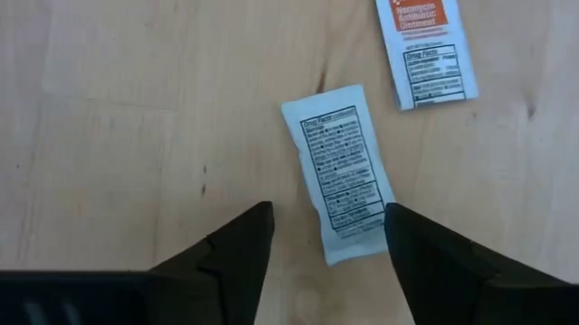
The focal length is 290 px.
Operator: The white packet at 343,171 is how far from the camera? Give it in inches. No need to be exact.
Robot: 4 inches.
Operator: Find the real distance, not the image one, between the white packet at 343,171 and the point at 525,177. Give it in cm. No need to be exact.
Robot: 8 centimeters.
